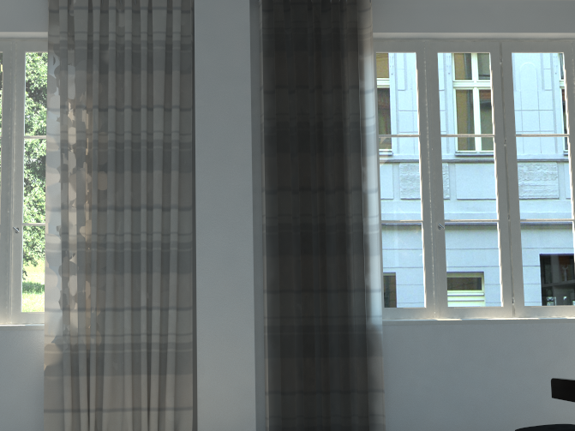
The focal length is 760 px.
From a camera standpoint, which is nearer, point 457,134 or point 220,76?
point 220,76

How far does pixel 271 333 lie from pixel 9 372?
173 cm

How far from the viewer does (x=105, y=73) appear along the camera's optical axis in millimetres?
5154

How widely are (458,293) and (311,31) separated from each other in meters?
2.07

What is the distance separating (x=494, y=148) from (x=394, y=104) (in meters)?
0.77

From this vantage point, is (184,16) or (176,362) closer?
(176,362)

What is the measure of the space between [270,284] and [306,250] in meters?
0.34

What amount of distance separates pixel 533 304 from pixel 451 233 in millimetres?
745

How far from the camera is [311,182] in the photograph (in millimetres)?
5165

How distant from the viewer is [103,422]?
472 centimetres

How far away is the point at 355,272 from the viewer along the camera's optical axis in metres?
5.01

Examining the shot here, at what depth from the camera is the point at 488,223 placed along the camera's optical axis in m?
5.39

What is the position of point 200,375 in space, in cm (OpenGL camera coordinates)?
(-56, -103, -481)

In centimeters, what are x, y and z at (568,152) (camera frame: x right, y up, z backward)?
(198, 44, -552)

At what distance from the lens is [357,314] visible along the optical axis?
496cm

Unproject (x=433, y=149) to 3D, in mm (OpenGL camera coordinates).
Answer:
(1016, 458, -5426)

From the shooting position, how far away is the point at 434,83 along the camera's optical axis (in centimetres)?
550

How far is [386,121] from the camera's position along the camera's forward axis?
17.8 feet

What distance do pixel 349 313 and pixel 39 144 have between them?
2.40 m

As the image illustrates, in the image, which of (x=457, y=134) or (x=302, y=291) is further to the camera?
(x=457, y=134)

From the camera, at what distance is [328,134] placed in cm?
525
